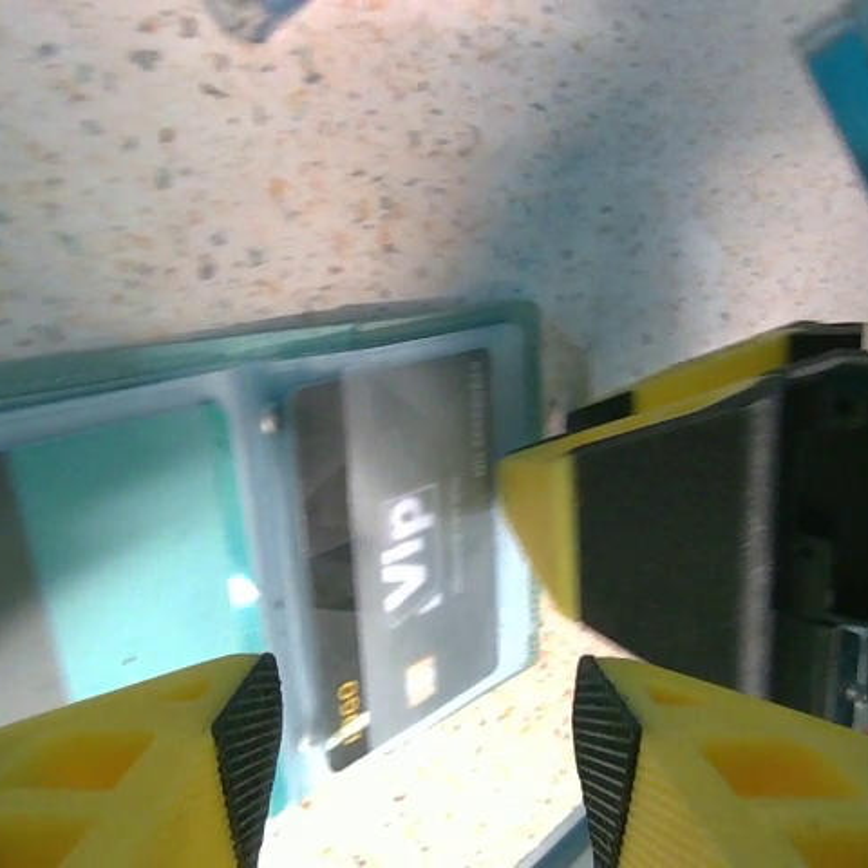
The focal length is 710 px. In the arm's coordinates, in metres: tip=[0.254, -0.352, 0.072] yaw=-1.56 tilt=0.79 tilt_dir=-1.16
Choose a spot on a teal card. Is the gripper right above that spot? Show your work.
Teal card: pixel (129, 543)
Where the gripper would land: (244, 582)
Error right in the image ~ -0.021 m
Error up in the image ~ 0.012 m
Image right, in the arm's axes = (cos(yaw), sin(yaw)) = (cos(-1.56), sin(-1.56)) = (0.011, -1.000)
Image up, in the arm's axes = (-sin(yaw), cos(yaw)) = (1.000, 0.011)
Move = error right * image right + error up * image up = -0.021 * (0.011, -1.000) + 0.012 * (1.000, 0.011) = (0.012, 0.021) m
New position = tip + move = (0.254, -0.352) + (0.012, 0.021) = (0.266, -0.331) m
Distance to move = sqrt(0.012**2 + 0.021**2) = 0.024 m
Lined up (within 0.02 m)? 0.024 >= 0.02, so no
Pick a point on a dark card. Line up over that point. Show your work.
Dark card: pixel (400, 543)
Where the gripper would land: (244, 582)
Error right in the image ~ 0.037 m
Error up in the image ~ -0.001 m
Image right, in the arm's axes = (cos(yaw), sin(yaw)) = (cos(-1.56), sin(-1.56)) = (0.011, -1.000)
Image up, in the arm's axes = (-sin(yaw), cos(yaw)) = (1.000, 0.011)
Move = error right * image right + error up * image up = 0.037 * (0.011, -1.000) + (-0.001) * (1.000, 0.011) = (-0.001, -0.037) m
New position = tip + move = (0.254, -0.352) + (-0.001, -0.037) = (0.253, -0.389) m
Distance to move = sqrt((-0.001)**2 + (-0.037)**2) = 0.037 m
Lined up to begin with (within 0.02 m)? 0.037 >= 0.02, so no
